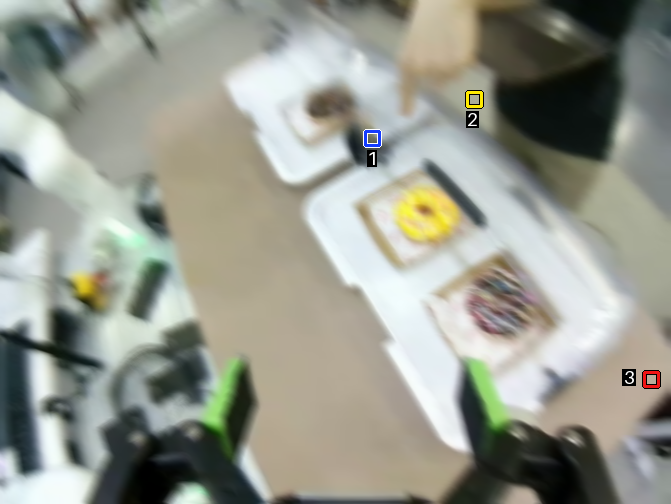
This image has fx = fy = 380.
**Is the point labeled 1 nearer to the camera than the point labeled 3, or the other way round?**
the point labeled 3

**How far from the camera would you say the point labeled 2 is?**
approx. 176.7 centimetres

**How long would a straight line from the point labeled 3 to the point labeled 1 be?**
approx. 56.2 centimetres

